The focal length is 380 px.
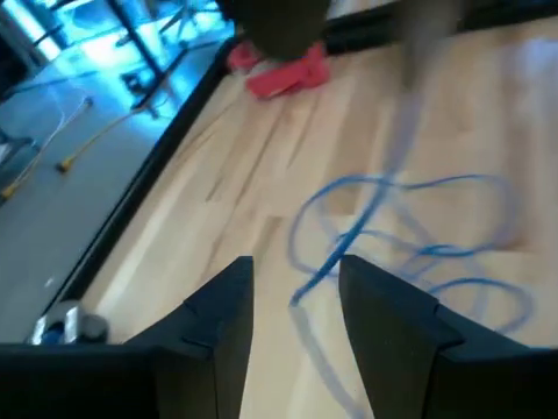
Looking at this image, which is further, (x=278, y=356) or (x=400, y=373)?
(x=278, y=356)

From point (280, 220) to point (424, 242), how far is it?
5.17 inches

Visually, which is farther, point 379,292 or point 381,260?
point 381,260

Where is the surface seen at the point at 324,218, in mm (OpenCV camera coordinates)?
(41, 8, 350)

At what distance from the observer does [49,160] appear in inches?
108.01

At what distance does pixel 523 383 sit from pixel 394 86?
441 millimetres

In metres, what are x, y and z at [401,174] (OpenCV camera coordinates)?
(0.112, -0.032, 0.353)

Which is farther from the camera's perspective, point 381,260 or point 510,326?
point 381,260

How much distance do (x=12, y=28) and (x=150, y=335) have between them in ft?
16.403

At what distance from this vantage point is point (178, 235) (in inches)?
15.96

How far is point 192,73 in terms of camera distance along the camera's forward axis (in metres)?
2.828

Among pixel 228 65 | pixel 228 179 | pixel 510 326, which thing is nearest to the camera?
pixel 510 326

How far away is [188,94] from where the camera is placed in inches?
22.66

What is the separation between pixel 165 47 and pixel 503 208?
3516mm

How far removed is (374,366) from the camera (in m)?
0.082

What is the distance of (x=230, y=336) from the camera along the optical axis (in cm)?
7.0

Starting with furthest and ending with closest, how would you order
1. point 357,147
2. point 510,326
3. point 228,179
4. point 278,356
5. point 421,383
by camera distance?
1. point 228,179
2. point 357,147
3. point 278,356
4. point 510,326
5. point 421,383

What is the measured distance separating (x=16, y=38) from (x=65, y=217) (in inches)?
115.36

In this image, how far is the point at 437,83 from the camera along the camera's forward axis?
41.6cm

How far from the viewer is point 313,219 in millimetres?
354

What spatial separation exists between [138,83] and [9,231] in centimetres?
145.6

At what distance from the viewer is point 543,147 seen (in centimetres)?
31.9

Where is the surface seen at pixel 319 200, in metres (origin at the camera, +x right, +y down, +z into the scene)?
(0.038, -0.008, 0.367)
